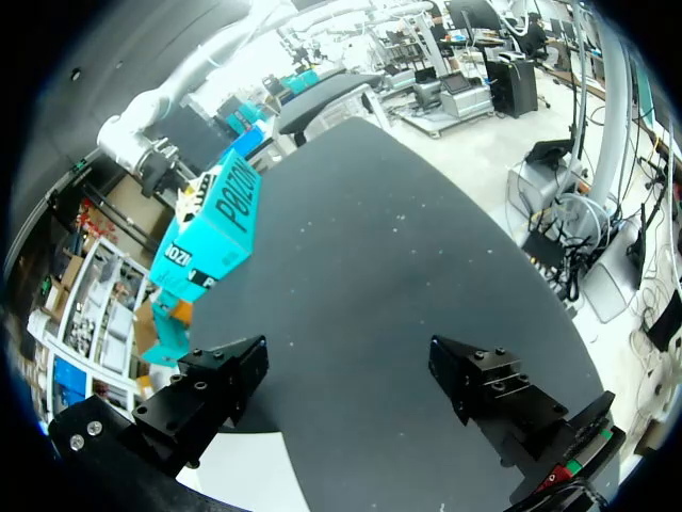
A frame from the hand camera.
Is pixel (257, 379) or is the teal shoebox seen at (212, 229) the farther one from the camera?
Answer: That's the teal shoebox seen at (212, 229).
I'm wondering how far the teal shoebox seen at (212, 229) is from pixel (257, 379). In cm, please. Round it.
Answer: Somewhere around 40 centimeters.
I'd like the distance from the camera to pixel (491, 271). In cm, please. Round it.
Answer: Roughly 22 centimeters from the viewpoint.
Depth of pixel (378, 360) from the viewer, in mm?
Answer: I'd say 235 millimeters.
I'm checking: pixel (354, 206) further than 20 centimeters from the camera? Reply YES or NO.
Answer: YES
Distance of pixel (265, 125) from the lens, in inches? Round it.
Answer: 57 inches or so.
